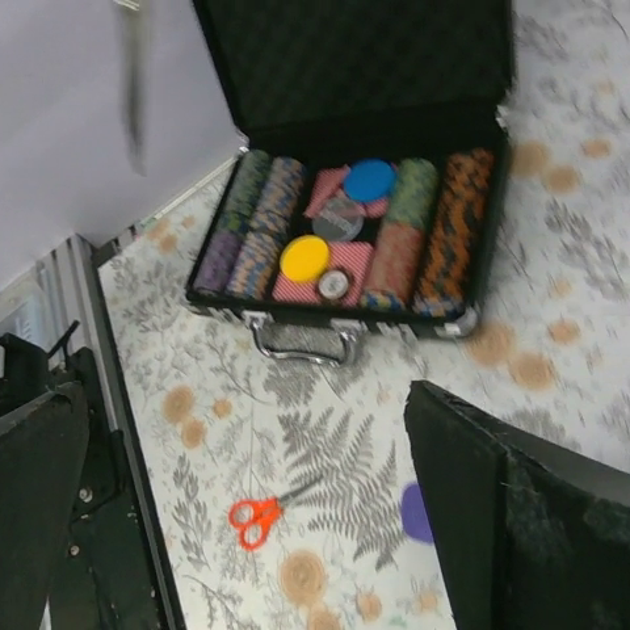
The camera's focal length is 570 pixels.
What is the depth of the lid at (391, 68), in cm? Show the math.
True span ≈ 30.1 cm
Endpoints: (215, 68), (513, 68)
Apparent span = 513 − 215 = 298 px
Distance = focal length × true span / apparent span = 570 × 30.1 / 298 = 57.6 cm
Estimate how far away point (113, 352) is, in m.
0.69
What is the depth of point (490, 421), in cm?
11.0
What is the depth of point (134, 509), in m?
0.55
